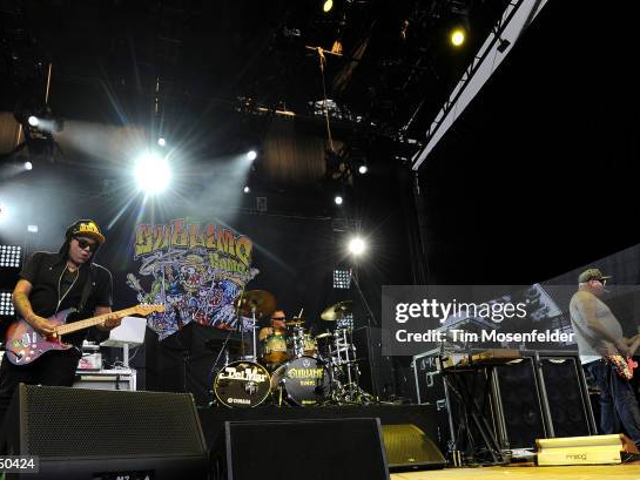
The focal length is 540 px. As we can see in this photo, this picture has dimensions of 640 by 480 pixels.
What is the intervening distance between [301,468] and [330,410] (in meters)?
2.50

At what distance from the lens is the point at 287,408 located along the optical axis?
13.7 ft

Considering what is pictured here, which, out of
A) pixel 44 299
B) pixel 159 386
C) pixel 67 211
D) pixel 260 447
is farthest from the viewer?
pixel 67 211

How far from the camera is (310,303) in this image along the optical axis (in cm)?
1012

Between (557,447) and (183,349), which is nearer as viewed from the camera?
(557,447)

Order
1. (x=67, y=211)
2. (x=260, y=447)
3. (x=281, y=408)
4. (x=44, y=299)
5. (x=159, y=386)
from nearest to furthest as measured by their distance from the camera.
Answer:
(x=260, y=447) → (x=44, y=299) → (x=281, y=408) → (x=159, y=386) → (x=67, y=211)

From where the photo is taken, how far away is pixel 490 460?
442 cm

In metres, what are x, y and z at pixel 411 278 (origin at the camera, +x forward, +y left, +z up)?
(9.42, -1.60, -0.68)

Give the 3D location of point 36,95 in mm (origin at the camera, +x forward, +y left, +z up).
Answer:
(8312, 4378, 2234)

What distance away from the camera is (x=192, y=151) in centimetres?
1015

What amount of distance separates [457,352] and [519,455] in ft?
3.62

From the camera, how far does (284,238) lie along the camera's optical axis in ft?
34.2

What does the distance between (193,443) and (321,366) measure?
175 inches

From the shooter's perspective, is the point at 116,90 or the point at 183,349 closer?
the point at 183,349

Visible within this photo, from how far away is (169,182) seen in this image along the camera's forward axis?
390 inches

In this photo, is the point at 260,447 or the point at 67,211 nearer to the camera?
the point at 260,447

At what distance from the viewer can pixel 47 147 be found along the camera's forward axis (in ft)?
29.3

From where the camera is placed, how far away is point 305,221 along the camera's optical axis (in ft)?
35.0

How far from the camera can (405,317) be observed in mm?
8946

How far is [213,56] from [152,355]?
16.5ft

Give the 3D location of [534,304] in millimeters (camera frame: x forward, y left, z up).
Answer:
(7556, -3005, -904)

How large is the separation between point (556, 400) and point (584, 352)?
2.42ft

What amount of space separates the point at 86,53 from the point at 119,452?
28.5ft
